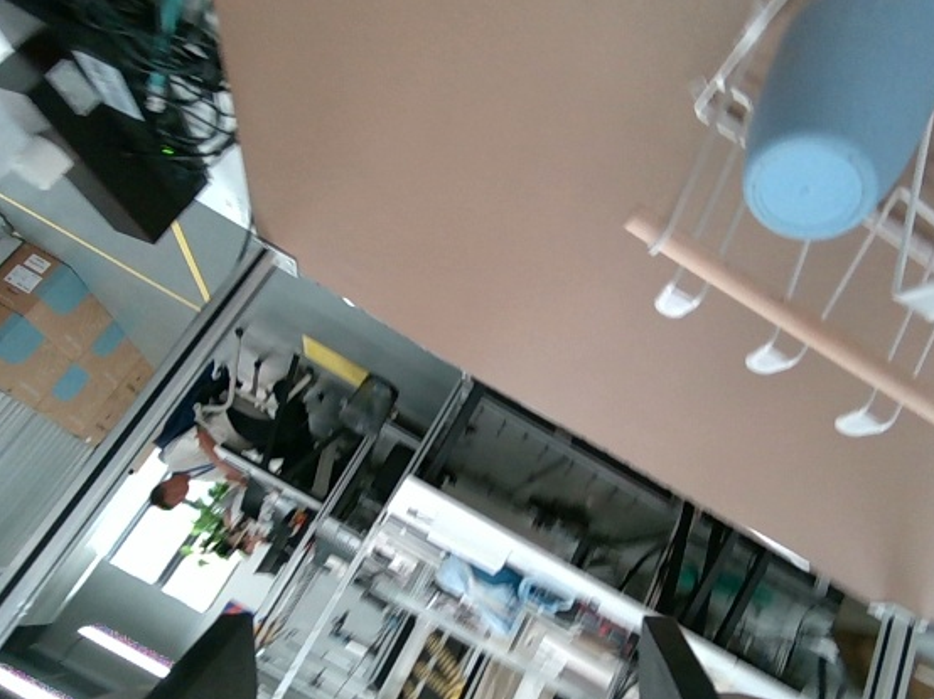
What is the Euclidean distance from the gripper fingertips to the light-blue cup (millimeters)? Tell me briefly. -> Roughly 269 mm.
